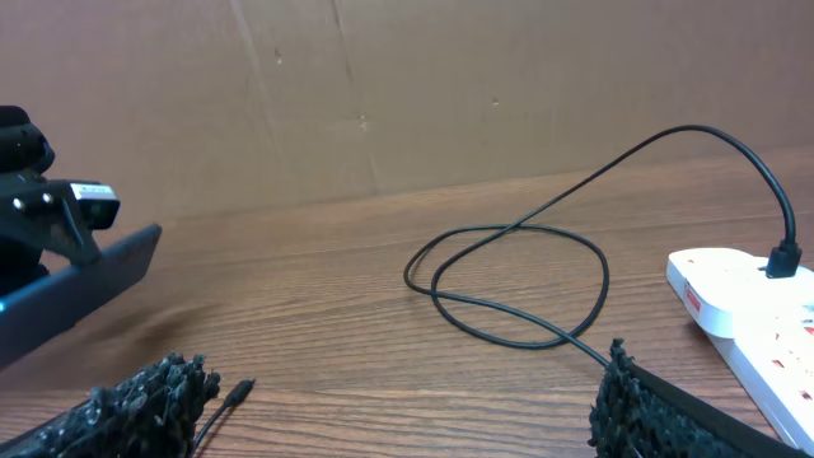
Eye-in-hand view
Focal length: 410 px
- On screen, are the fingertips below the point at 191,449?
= No.
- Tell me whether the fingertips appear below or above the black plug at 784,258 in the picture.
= Below.
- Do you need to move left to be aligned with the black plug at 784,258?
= No.
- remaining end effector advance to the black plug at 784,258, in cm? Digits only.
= 16.4
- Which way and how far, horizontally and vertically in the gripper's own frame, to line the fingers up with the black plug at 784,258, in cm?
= right 24.7; down 5.9
